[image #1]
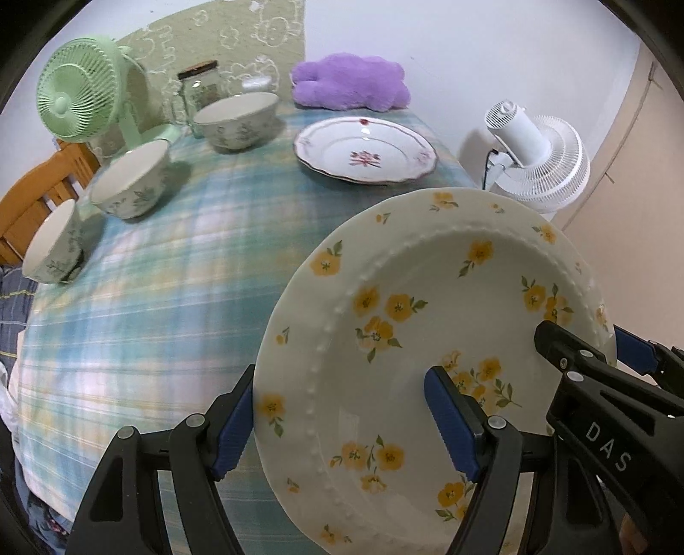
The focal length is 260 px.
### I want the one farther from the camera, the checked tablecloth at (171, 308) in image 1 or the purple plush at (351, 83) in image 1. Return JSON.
{"answer": "purple plush"}

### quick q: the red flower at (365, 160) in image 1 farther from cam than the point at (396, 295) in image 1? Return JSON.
{"answer": true}

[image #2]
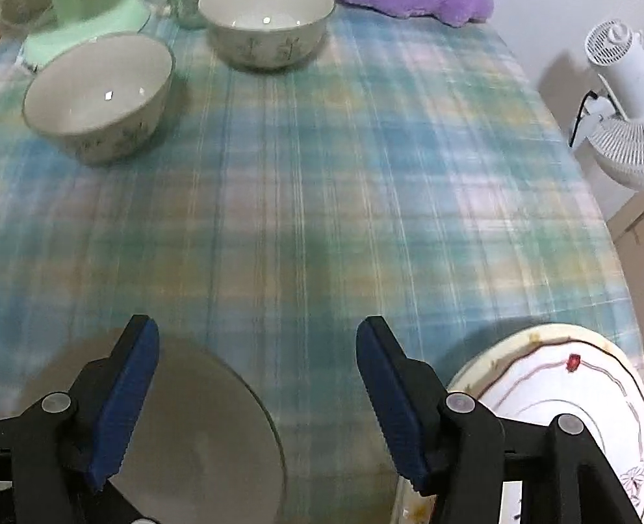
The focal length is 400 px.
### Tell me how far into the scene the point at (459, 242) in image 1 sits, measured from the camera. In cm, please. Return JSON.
{"answer_cm": 11.3}

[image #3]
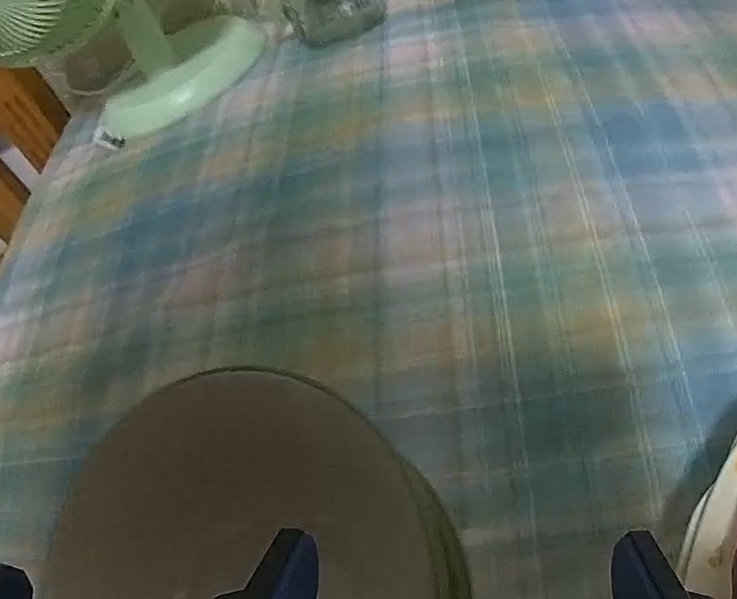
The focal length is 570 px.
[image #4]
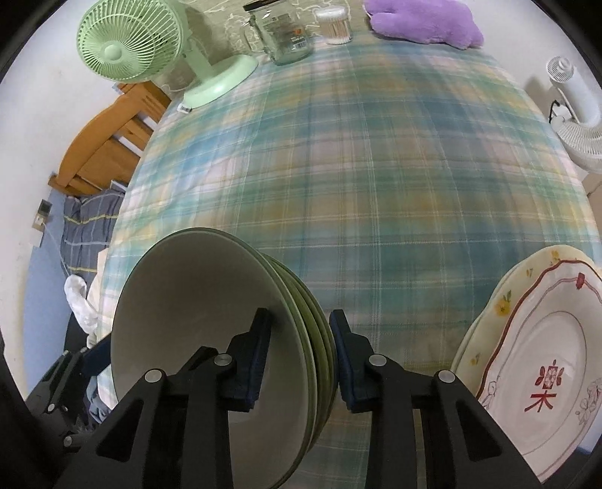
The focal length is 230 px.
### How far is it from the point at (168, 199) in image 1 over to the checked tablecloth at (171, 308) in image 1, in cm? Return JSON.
{"answer_cm": 17.3}

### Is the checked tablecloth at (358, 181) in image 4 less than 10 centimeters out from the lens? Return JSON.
{"answer": false}

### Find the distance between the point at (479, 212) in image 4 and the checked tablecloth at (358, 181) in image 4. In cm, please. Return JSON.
{"answer_cm": 11.2}

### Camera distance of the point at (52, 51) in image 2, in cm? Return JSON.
{"answer_cm": 33.4}

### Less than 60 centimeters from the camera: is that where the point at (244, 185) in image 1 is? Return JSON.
{"answer": true}

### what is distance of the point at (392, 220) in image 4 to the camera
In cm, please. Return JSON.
{"answer_cm": 17.2}

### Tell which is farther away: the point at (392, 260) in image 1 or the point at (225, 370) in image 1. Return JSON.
{"answer": "point at (225, 370) in image 1"}

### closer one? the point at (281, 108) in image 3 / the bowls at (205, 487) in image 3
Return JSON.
{"answer": "bowls at (205, 487) in image 3"}

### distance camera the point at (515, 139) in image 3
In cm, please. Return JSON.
{"answer_cm": 32.5}

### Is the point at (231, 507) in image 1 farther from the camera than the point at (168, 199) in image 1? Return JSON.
{"answer": false}

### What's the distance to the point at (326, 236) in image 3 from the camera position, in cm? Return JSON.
{"answer_cm": 31.9}

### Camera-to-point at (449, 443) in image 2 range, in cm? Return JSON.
{"answer_cm": 7.6}

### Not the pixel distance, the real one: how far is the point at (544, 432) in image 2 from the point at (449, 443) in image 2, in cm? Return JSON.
{"answer_cm": 2.6}

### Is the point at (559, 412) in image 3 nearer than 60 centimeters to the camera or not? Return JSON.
{"answer": true}

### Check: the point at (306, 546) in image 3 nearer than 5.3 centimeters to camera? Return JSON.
{"answer": false}

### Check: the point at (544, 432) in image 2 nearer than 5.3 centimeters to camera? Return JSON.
{"answer": false}

